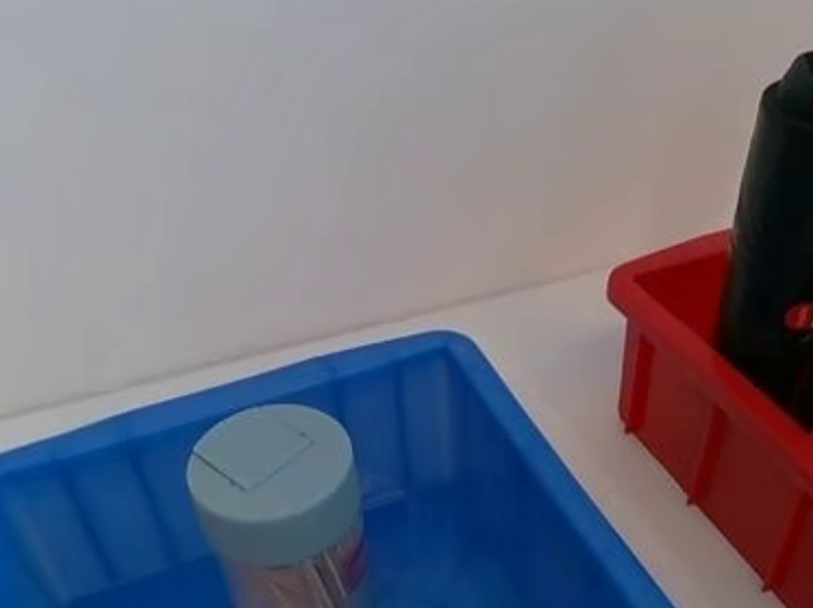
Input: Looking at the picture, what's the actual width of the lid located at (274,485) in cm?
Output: approximately 4.5 centimeters
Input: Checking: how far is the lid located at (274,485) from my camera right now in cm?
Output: approximately 23.8 centimeters
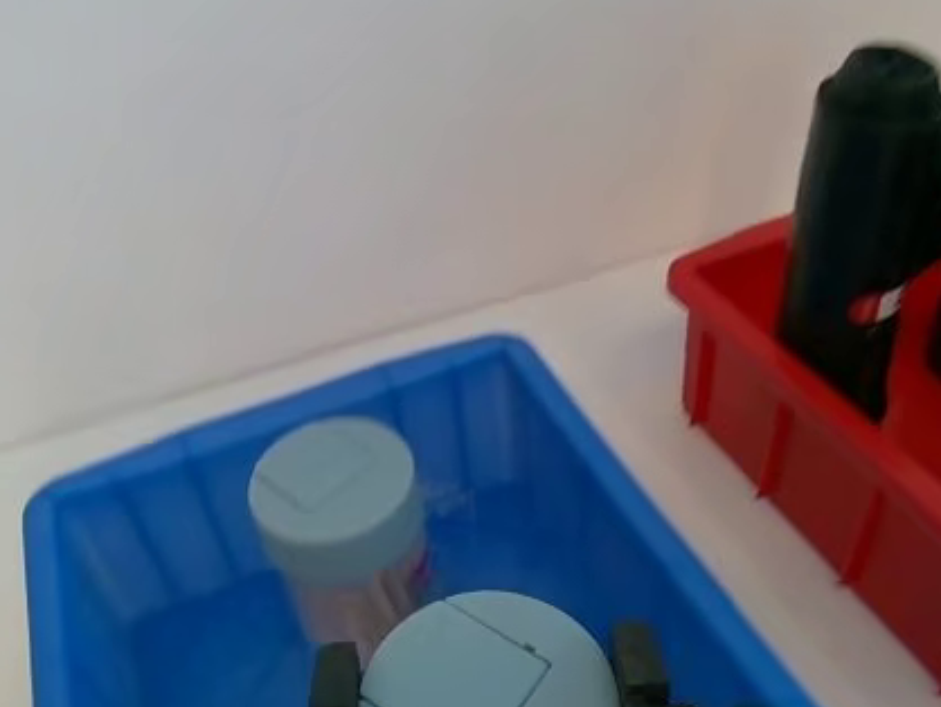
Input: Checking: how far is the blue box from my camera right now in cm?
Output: approximately 30.6 centimeters
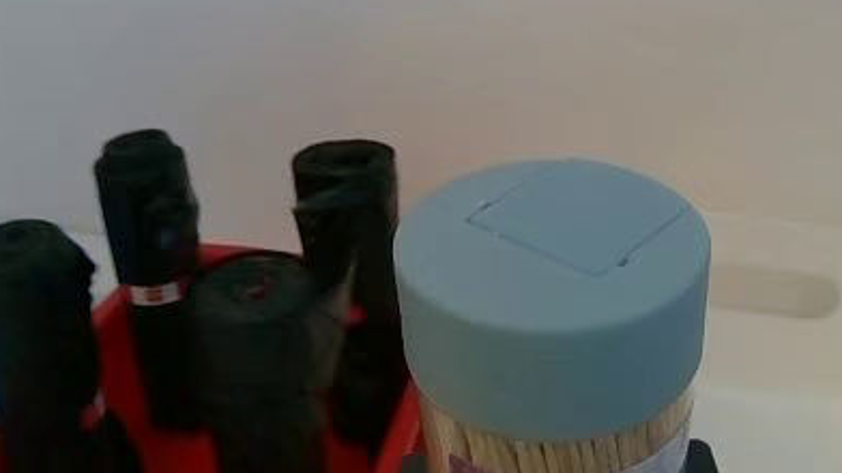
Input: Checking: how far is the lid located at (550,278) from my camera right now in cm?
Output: approximately 11.6 centimeters
